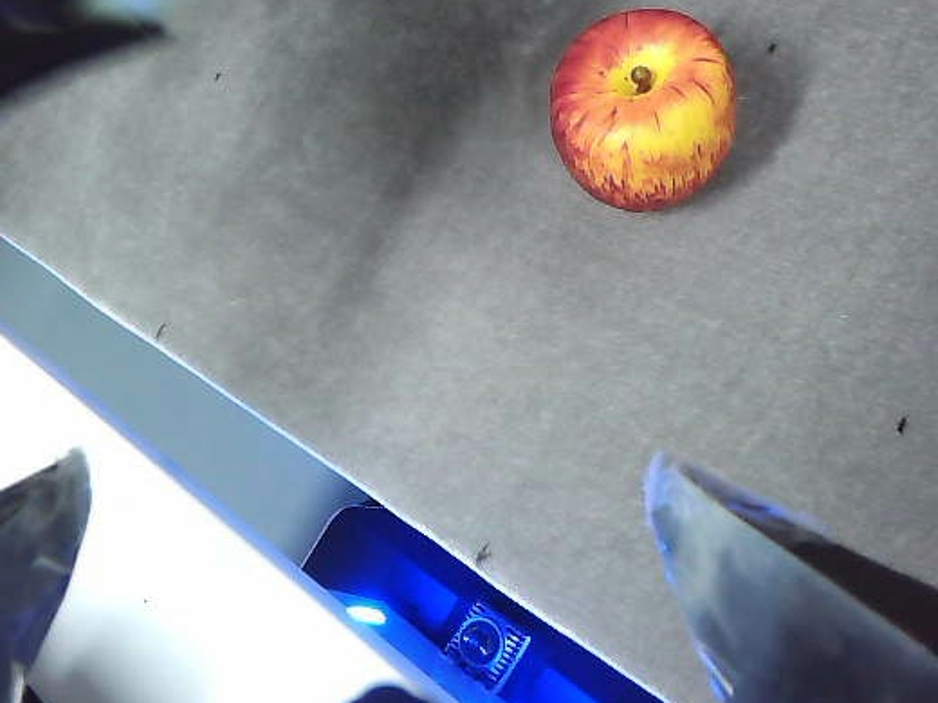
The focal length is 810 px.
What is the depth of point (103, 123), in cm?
52.0
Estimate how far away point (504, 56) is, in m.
0.405
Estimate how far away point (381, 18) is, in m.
0.447
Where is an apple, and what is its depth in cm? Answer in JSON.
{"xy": [643, 101], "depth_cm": 29.8}
